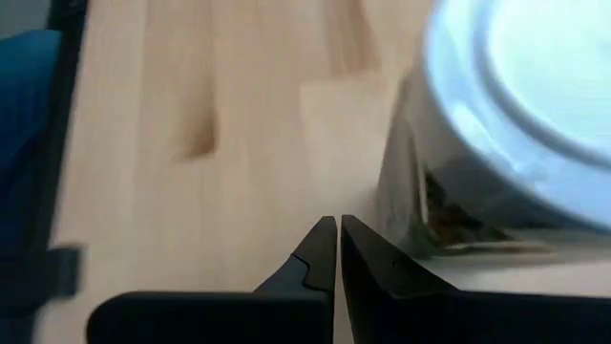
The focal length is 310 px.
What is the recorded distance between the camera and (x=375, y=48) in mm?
173

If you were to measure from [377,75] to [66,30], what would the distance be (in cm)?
22.0

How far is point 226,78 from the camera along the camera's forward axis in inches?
7.10

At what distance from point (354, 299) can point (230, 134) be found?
4.43 inches

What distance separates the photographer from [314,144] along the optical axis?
0.156 metres

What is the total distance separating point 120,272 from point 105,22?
175mm

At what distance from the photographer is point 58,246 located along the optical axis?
15.6 cm

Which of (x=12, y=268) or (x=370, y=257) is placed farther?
(x=12, y=268)

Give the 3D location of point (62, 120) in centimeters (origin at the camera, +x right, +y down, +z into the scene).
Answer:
(-15.0, -3.2, 18.7)

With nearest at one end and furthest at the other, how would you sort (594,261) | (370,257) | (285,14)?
1. (370,257)
2. (594,261)
3. (285,14)

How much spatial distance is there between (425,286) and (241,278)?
9.8 centimetres

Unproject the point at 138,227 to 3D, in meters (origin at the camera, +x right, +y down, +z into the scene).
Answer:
(-0.084, 0.027, 0.154)

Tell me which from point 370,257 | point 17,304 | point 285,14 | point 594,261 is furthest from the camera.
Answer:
point 285,14

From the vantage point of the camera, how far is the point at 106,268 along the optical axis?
0.149 metres

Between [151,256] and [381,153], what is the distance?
0.399 feet

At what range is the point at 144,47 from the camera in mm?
199

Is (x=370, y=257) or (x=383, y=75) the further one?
(x=383, y=75)

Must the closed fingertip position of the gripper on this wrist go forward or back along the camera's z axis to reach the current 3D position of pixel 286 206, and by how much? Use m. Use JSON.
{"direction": "forward", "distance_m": 0.038}

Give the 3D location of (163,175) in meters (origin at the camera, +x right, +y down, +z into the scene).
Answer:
(-0.075, 0.001, 0.163)

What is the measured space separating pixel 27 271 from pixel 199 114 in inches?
4.45

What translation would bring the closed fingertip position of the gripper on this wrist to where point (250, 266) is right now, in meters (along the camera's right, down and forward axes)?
(-0.036, 0.023, 0.030)

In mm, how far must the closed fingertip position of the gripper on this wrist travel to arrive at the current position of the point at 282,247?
41

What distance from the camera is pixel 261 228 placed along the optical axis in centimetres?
14.5

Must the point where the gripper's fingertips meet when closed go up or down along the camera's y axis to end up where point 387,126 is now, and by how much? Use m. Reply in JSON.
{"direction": "up", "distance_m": 0.042}

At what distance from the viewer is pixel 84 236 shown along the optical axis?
0.157 metres

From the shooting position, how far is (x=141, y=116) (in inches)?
7.07

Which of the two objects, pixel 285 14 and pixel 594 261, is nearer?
pixel 594 261
